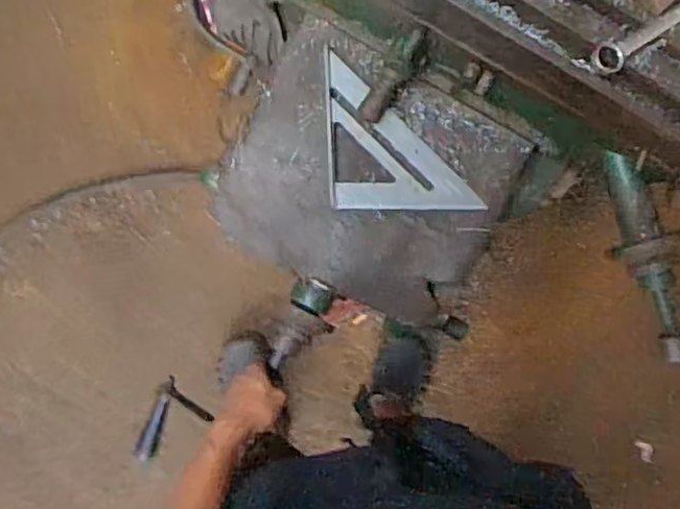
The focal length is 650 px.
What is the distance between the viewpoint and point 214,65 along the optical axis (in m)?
1.485

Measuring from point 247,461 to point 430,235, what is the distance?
30.6 cm

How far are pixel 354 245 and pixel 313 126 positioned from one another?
0.446 ft

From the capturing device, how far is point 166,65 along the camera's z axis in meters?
1.494

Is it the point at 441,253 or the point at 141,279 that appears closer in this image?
the point at 441,253

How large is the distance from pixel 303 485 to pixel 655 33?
53.6cm

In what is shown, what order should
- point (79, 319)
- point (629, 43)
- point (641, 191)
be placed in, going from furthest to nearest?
point (79, 319) → point (641, 191) → point (629, 43)

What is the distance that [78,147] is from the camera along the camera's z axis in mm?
1570

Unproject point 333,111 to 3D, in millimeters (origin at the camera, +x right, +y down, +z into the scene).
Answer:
(-6, -156, 713)

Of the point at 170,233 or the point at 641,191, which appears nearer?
the point at 641,191

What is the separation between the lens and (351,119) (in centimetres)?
71.7

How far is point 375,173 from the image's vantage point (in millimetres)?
714

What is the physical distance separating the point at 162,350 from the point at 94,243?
0.283 meters

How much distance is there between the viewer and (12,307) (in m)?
1.438

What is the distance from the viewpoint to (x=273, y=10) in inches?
34.22

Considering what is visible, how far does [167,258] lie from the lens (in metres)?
1.495

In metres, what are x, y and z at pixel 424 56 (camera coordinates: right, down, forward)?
(0.088, -0.206, 0.675)

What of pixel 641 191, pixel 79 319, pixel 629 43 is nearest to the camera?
pixel 629 43

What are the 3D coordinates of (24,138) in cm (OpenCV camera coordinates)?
(-73.9, -27.3, 157.5)

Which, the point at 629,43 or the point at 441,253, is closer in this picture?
the point at 629,43

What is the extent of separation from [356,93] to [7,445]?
1218 millimetres

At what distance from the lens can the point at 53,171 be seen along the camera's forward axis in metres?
1.584

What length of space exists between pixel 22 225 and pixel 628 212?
124.8cm
